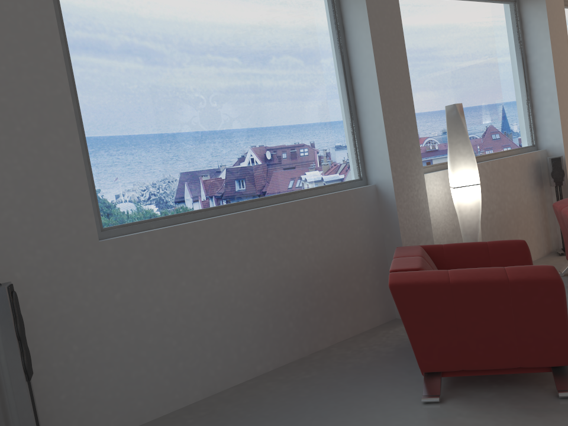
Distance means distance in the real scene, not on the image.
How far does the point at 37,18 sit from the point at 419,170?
3137 mm

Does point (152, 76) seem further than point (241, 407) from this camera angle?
Yes

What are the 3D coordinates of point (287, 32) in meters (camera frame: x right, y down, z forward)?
(0.03, -1.46, 4.24)

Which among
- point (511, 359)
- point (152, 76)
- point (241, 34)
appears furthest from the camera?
point (241, 34)

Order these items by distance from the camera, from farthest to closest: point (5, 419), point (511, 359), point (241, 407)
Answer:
1. point (241, 407)
2. point (511, 359)
3. point (5, 419)

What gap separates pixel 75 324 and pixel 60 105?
131cm

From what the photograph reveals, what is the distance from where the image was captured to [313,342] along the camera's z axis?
4.13 m

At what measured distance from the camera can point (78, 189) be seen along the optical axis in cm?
316

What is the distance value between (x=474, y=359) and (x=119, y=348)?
2131 mm

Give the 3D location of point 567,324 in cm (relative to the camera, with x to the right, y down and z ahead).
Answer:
(154, 61, 287)

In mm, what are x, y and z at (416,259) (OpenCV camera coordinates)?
(866, 303, 3432)

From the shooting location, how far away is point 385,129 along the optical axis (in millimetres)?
4374

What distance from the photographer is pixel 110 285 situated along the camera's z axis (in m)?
3.25

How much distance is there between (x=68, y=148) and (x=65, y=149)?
21 mm

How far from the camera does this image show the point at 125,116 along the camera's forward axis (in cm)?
347

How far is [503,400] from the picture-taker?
2.90 m

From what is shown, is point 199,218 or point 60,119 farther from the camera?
point 199,218

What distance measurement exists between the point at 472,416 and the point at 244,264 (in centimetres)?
178

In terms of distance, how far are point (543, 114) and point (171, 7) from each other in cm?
452

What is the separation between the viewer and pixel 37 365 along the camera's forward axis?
3.00 metres

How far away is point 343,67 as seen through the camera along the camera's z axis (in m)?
4.55

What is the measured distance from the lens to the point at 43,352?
9.91 feet

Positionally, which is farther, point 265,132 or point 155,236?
point 265,132
